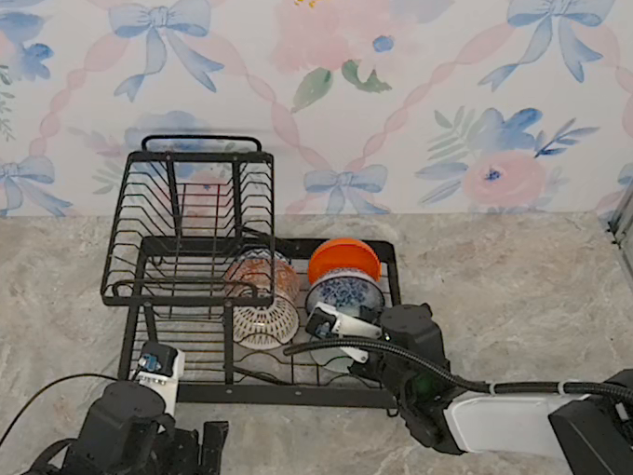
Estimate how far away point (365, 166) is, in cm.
117.9
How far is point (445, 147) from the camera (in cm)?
115.3
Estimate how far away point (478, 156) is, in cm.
116.5
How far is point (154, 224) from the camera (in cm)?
92.0
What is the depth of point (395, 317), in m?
0.80
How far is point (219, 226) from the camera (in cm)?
95.9
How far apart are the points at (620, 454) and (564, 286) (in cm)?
68.0
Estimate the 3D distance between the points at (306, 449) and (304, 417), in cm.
5.0
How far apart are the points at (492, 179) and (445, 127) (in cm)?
14.9
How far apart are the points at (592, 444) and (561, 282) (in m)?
0.69
